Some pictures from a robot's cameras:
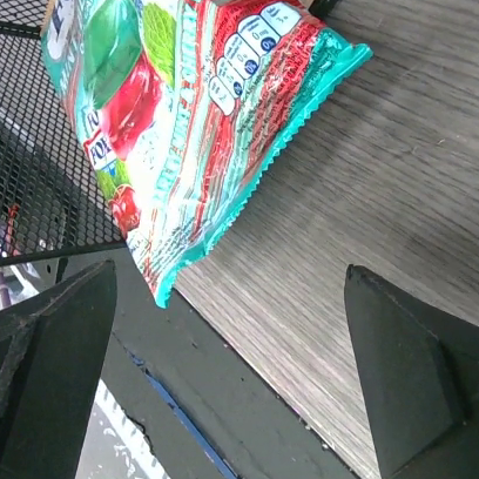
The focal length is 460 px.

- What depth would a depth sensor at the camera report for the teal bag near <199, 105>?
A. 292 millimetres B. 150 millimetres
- B.
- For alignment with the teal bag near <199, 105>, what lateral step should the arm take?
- 9 millimetres to the left
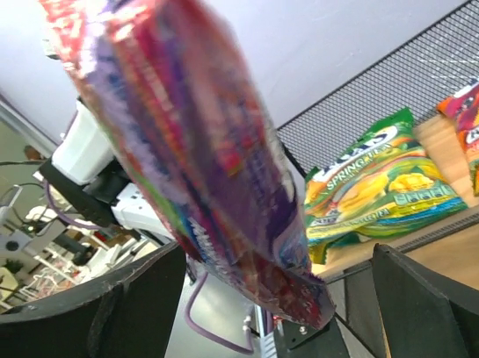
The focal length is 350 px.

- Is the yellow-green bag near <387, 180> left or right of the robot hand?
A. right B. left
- A.
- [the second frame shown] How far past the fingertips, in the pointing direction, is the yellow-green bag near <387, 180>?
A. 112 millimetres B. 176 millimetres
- A.
